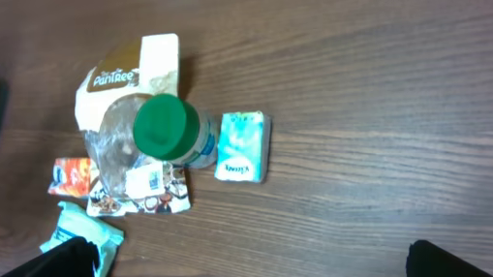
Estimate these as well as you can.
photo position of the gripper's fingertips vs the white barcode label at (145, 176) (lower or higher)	Lower.
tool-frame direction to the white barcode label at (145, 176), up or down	Down.
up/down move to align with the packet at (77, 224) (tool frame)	Down by 194mm.
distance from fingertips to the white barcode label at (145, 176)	309mm.
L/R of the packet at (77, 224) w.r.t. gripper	Left.
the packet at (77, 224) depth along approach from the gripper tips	247mm.
